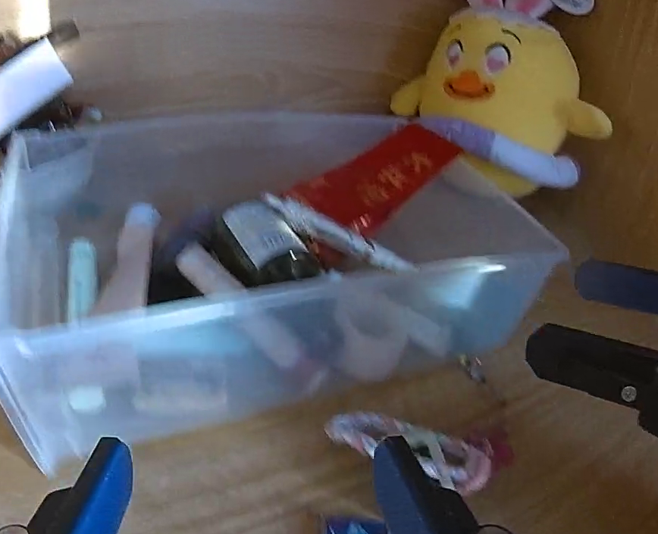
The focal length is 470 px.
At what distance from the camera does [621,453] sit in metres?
0.22

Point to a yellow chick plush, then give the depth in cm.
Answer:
(504, 88), 33.9 cm

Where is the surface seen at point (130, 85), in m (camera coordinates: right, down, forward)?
(-0.149, -0.148, 0.324)

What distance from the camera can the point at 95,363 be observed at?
0.416ft

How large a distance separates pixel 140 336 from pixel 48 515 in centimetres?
6.6

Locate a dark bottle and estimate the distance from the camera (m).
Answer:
(261, 243), 0.220 m

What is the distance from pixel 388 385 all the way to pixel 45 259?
193 mm

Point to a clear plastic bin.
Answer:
[102,360]

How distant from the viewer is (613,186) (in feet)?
1.25

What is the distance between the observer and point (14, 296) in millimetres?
139

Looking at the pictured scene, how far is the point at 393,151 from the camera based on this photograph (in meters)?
0.30

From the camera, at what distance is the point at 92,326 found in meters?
0.12

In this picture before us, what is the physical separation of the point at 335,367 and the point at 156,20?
289 mm

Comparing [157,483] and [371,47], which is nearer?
[157,483]

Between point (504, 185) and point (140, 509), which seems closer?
point (140, 509)

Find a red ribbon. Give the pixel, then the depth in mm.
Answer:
(375, 179), 288 mm

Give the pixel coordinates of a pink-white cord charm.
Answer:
(421,451)

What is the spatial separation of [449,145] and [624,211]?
0.717 feet

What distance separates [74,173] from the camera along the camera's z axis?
0.24 m

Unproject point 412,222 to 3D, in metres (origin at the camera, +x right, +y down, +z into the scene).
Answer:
(0.055, -0.030, 0.300)

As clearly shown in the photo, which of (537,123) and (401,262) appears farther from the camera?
(537,123)

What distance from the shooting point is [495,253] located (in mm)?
250
